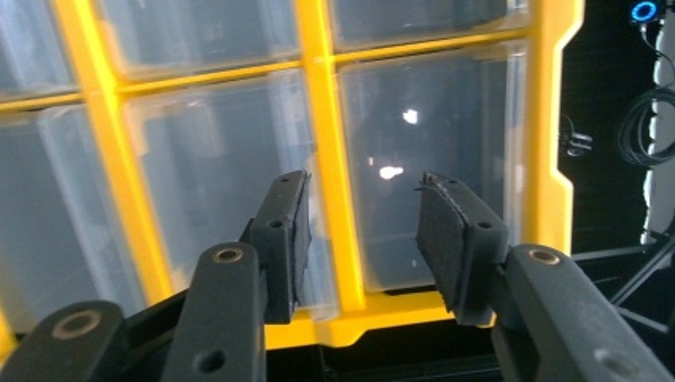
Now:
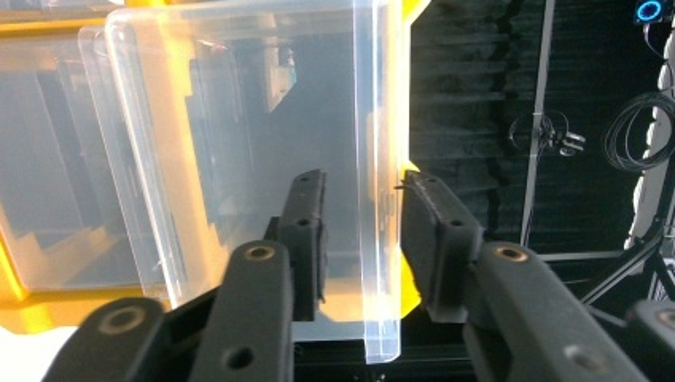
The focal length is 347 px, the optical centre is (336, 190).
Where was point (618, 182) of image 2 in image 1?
[629, 178]
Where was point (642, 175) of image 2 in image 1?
[650, 170]
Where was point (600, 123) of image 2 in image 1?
[608, 121]
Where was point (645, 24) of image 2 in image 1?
[641, 24]
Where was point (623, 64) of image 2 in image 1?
[620, 63]
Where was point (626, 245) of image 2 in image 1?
[643, 241]
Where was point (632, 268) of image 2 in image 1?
[660, 262]
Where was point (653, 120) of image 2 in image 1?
[654, 114]
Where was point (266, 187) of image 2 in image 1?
[405, 202]
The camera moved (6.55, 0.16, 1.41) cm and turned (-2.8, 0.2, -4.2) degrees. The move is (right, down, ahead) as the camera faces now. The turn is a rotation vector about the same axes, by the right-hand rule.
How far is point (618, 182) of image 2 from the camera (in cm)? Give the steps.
Match in image 1: (629, 178)
Lens distortion: small
Without the rotation = (629, 178) rotated by (2.8, -0.2, 4.2) degrees = (628, 183)
Shift in x = 628 − 618 = 10 px
Pixels from centre = 628 − 336 = 292 px
Depth = (focal length × move right − pixels from centre × move ahead) ÷ shift = (347 × 6.55 − 292 × 1.41) ÷ 10 = (2272.85 − 411.72) ÷ 10 = 1861.13 ÷ 10 = 186.1 cm
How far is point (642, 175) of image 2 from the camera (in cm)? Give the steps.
Match in image 1: (650, 170)
Lens distortion: small
Without the rotation = (650, 170) rotated by (2.8, -0.2, 4.2) degrees = (650, 176)
Shift in x = 650 − 642 = 8 px, too small to triangulate
Estimated depth ≈ 189.8 cm
